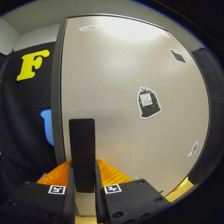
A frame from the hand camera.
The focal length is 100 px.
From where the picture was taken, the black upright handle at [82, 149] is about 10.3 cm away.
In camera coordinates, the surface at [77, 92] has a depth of 14.1 cm.
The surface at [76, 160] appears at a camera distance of 10.0 cm.
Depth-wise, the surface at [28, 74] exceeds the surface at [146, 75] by 31.6 cm.
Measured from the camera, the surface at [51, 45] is 60.5 cm away.
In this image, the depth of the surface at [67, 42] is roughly 14.1 cm.
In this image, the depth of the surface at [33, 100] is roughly 50.3 cm.
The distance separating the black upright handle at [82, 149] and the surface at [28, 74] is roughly 78.6 cm.
